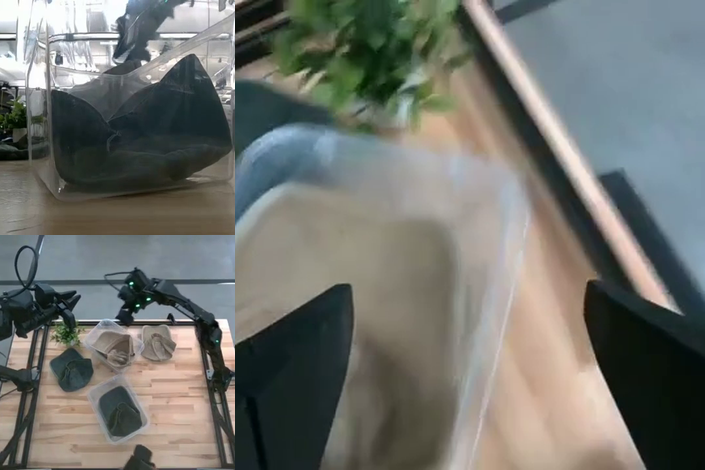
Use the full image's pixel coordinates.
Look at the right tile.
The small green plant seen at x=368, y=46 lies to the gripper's left.
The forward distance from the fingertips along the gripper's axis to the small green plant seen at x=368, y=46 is 27 centimeters.
